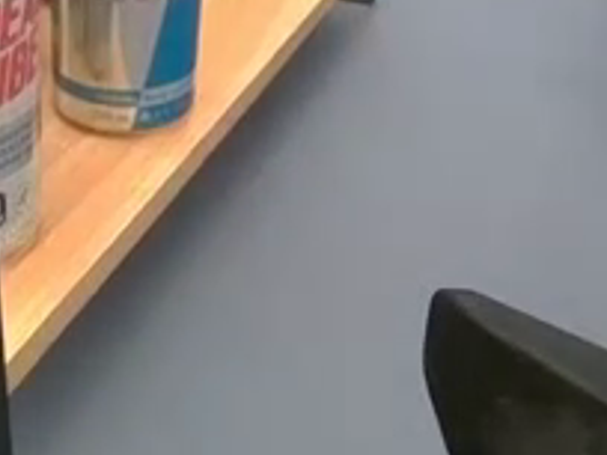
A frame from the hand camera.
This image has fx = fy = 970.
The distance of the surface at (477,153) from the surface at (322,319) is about 0.153 metres.
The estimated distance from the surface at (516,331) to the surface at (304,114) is 0.399 metres.
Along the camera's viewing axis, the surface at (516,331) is 0.099 metres out.
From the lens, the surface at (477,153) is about 0.482 metres away.
